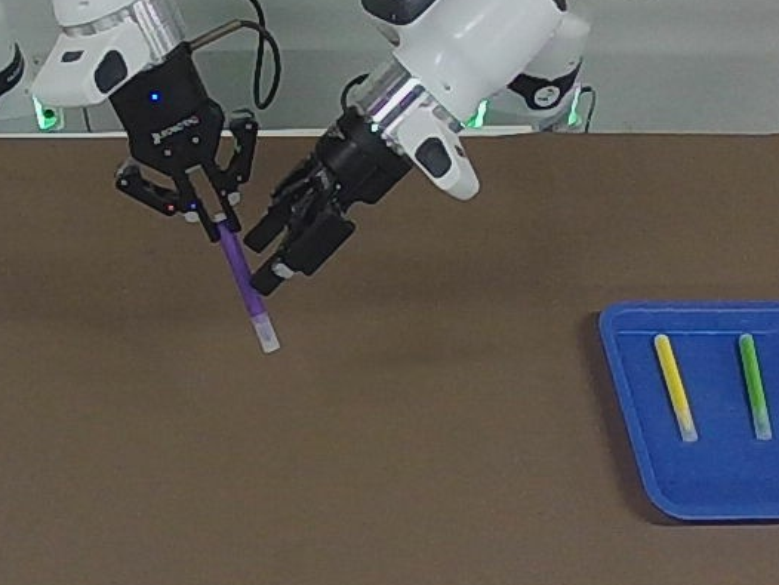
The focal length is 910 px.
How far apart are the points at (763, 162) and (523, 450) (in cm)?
59.1
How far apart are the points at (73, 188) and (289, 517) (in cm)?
52.6
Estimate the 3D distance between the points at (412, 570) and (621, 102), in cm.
152.5
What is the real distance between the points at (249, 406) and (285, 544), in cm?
15.9
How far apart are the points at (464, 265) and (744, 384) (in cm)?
33.9
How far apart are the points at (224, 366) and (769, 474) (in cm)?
59.5
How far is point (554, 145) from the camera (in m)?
1.239
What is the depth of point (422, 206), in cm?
117.9
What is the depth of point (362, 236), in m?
1.145
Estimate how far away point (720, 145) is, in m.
1.246
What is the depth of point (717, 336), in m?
1.053
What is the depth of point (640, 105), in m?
2.070
